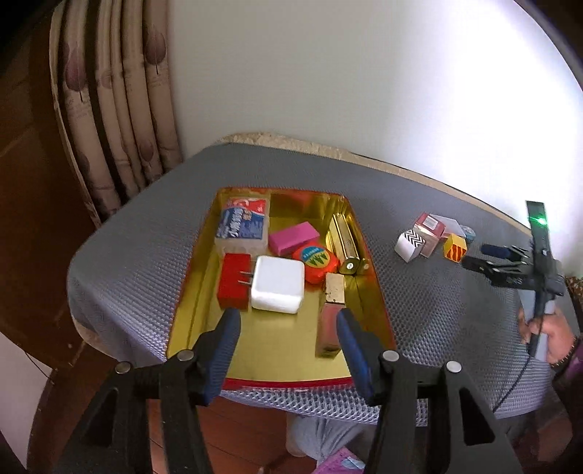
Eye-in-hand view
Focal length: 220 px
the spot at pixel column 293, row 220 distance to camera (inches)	13.5
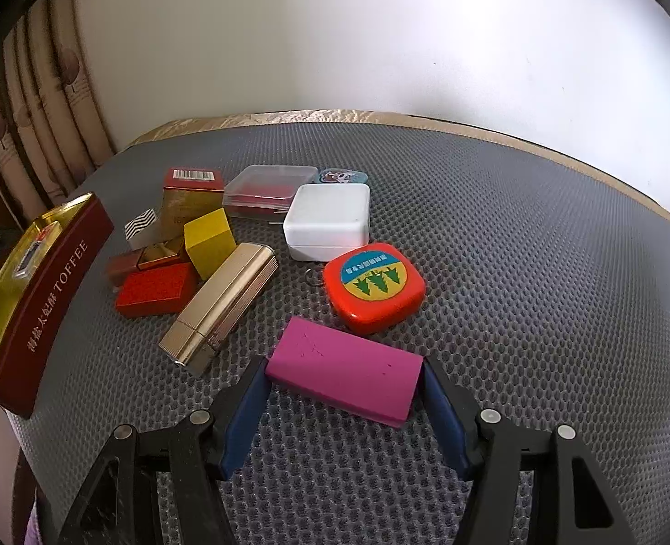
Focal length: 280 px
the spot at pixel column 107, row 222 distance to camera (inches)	9.1
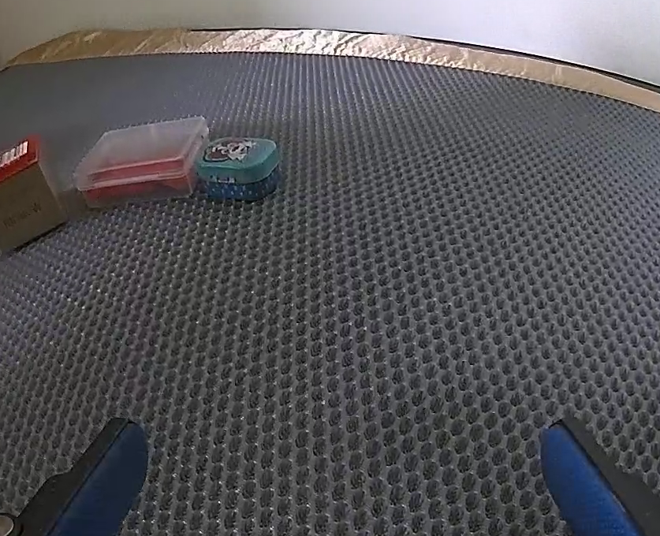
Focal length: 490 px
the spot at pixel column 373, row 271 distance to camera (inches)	7.8
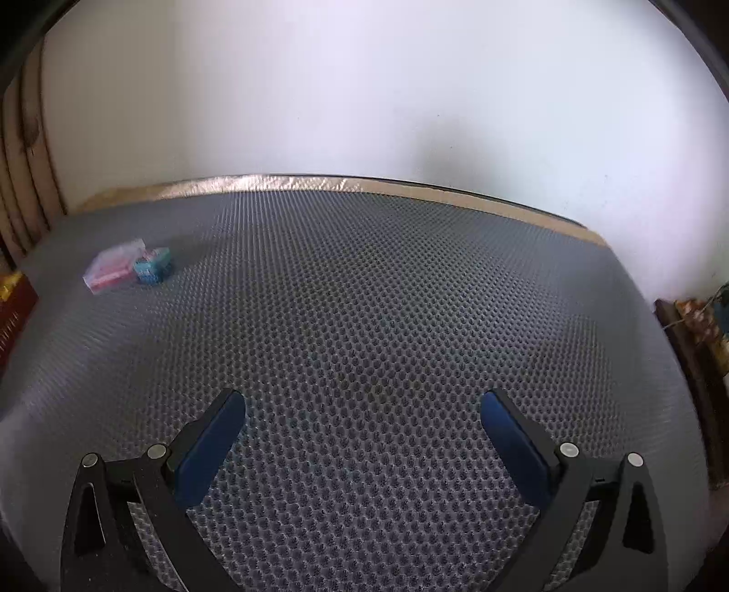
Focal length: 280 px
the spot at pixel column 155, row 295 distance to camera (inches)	7.9
